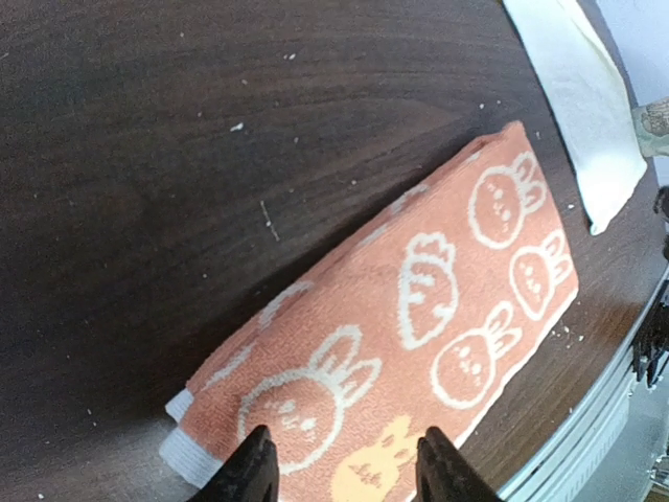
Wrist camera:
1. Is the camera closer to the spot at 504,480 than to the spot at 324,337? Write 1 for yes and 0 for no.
0
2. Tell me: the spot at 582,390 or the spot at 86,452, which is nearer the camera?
The nearer one is the spot at 86,452.
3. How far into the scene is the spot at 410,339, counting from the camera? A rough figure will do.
The camera is 156 millimeters from the spot at 410,339.
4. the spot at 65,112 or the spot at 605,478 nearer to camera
The spot at 65,112 is nearer the lens.
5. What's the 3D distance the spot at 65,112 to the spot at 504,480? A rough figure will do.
Best guess: 354 millimeters.
